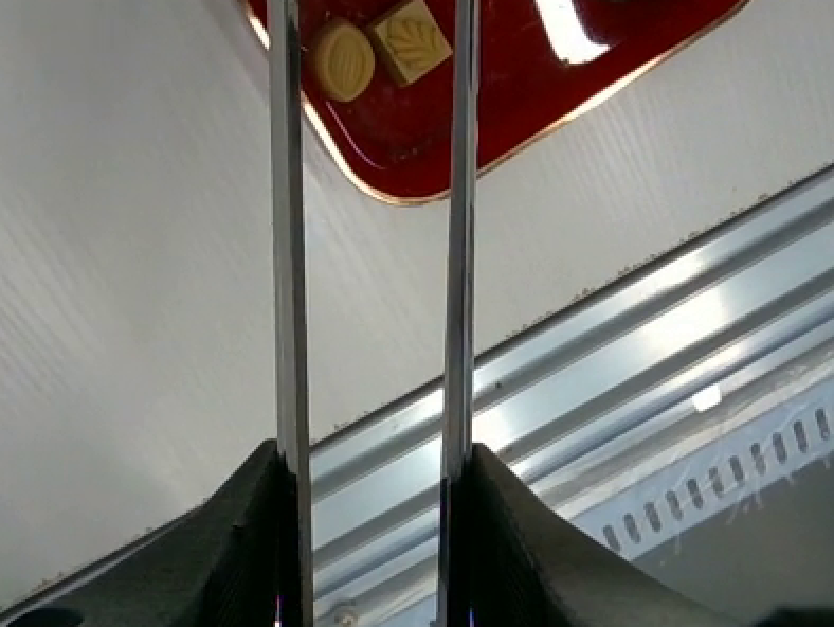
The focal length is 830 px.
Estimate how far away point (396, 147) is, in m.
0.29
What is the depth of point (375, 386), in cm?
32.6
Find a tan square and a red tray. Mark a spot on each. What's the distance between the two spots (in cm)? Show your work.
Tan square: pixel (405, 34), depth ≈ 26.4 cm
Red tray: pixel (561, 45), depth ≈ 28.9 cm
Gap across the image ≈ 5.6 cm
Depth gap = 28.9 - 26.4 = 2.5 cm
Straight-line distance = √(gap across the image² + depth gap²) = √(5.6² + 2.5²) = 6.1 cm
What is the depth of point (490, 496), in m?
0.12
